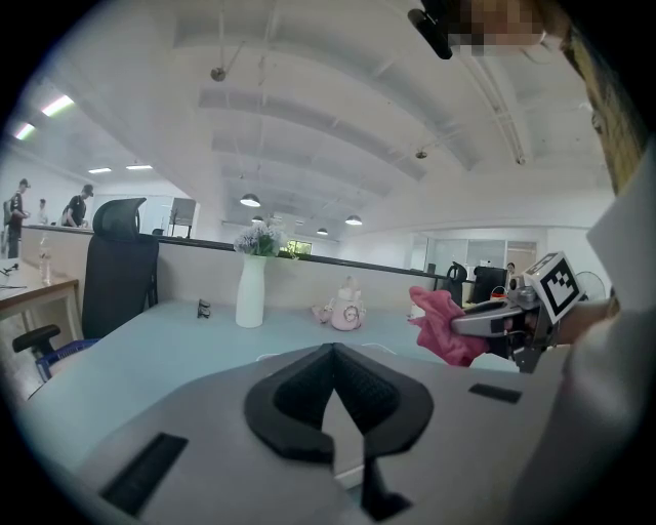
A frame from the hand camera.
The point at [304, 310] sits 70 centimetres from the camera.
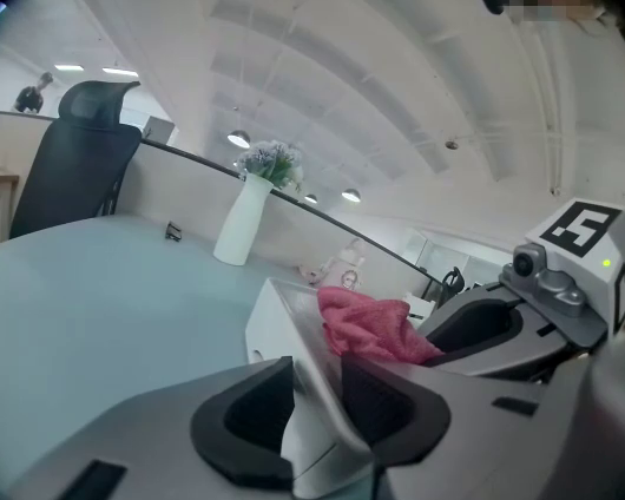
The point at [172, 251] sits 34 centimetres from the camera.
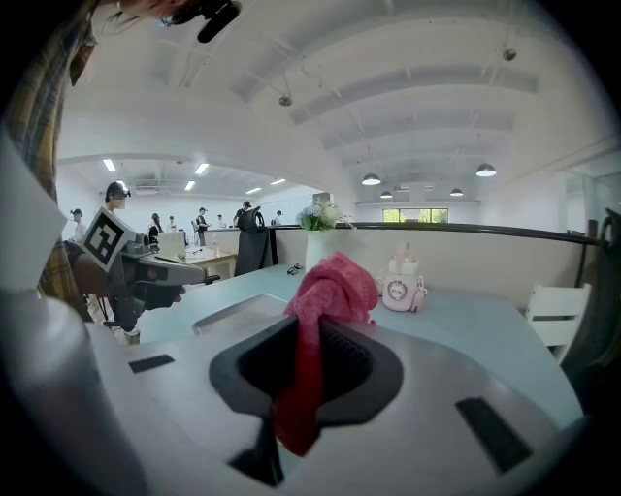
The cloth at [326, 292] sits 10 centimetres from the camera.
